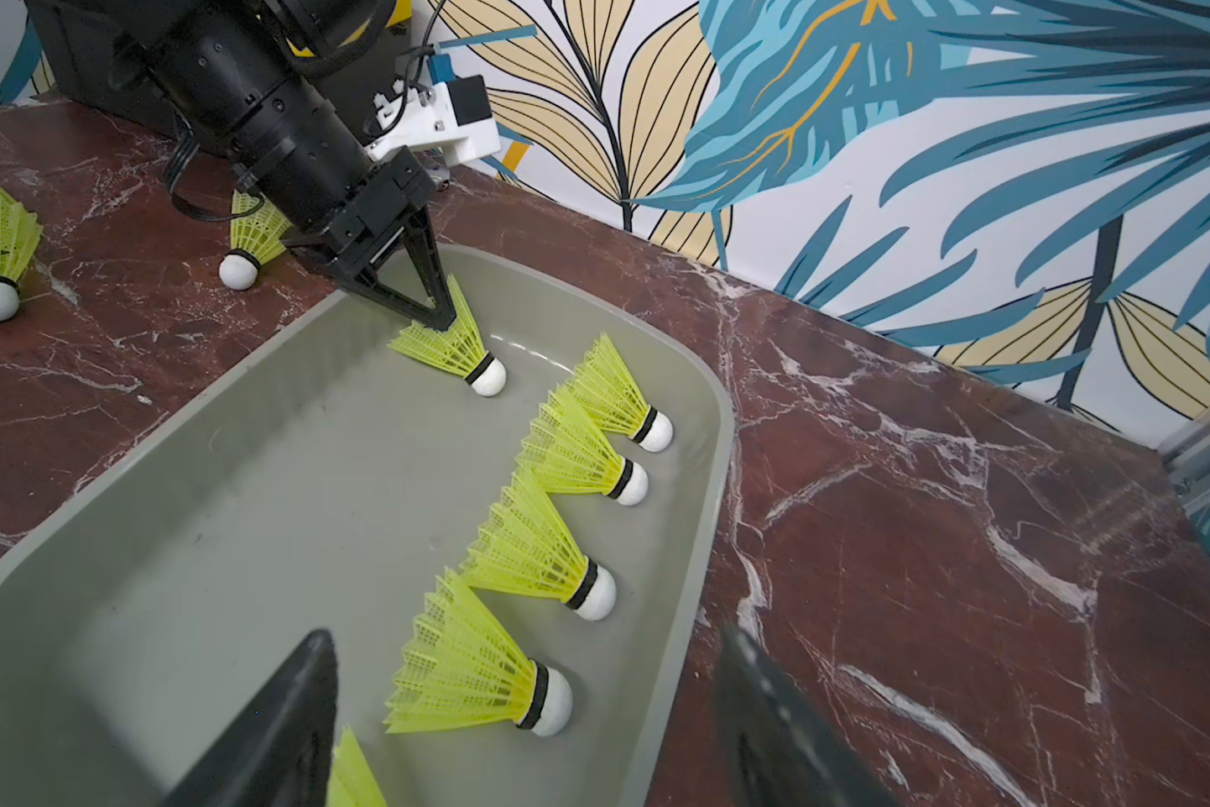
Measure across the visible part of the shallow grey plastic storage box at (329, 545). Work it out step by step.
True size ≈ 30.4 cm
Opposite edges: (17, 545), (710, 545)
Size in the image = 710 - 17 = 693 px
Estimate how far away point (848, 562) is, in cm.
35.9
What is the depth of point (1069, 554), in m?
0.391
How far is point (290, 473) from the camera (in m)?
0.339
